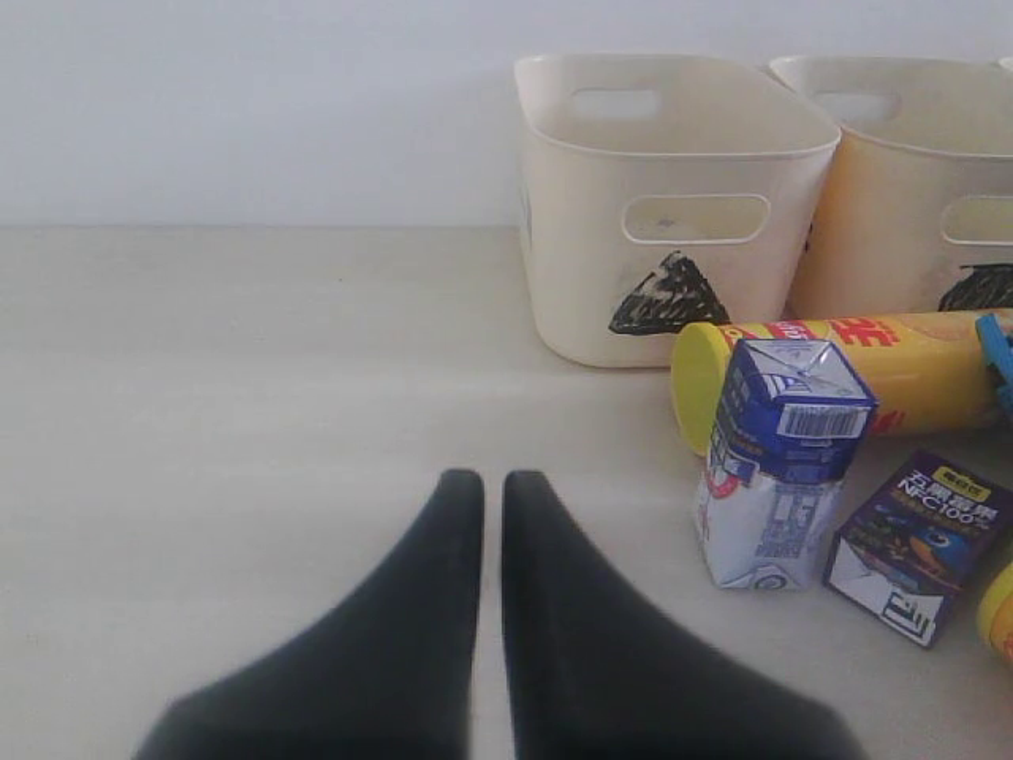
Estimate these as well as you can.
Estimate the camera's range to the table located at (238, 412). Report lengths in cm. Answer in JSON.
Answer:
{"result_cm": 46.3}
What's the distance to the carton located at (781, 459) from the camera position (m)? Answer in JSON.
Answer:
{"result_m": 0.308}
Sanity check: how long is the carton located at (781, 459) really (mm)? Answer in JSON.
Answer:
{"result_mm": 115}
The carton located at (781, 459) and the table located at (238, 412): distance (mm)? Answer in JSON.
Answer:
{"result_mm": 308}
